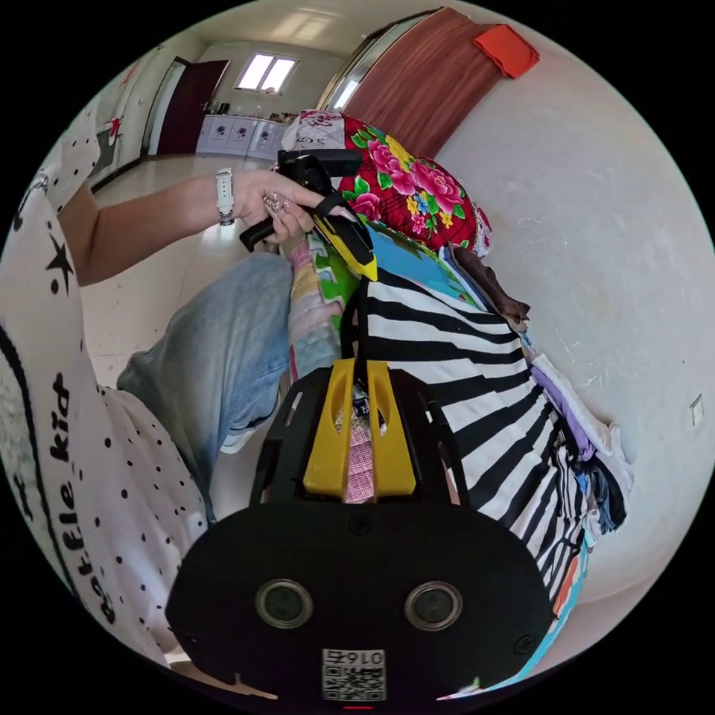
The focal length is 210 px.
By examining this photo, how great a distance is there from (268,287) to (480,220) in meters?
1.113

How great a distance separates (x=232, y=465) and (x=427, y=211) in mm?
1255

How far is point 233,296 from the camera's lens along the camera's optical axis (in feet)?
1.111

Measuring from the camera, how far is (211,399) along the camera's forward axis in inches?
12.09

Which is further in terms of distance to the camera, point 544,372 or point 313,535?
point 544,372

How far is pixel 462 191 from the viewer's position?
790 mm

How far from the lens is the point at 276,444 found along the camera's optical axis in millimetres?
72

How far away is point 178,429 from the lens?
0.785ft

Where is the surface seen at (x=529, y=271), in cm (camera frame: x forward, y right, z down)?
(83.7, 91.4, -49.2)

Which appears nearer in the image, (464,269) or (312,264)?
(312,264)

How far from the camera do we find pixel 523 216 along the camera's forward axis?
77.4 centimetres

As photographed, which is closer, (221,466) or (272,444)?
(272,444)

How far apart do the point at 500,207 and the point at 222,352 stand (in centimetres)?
150.0

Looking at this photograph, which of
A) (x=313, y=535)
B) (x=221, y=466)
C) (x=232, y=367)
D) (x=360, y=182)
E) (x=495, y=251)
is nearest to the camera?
(x=313, y=535)

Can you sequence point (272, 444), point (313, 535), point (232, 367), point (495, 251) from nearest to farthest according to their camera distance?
point (313, 535) < point (272, 444) < point (232, 367) < point (495, 251)

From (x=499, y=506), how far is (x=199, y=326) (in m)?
0.568

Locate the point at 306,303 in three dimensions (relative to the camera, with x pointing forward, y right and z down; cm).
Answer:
(36.1, -9.5, -10.8)

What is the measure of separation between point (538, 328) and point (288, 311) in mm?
1178

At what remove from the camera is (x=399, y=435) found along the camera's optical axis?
7.5 cm

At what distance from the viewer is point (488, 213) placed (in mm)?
923

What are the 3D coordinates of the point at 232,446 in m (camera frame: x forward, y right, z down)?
(0.633, -0.450, 0.296)

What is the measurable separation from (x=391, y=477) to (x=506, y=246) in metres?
1.372

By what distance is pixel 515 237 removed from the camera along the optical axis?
847 mm
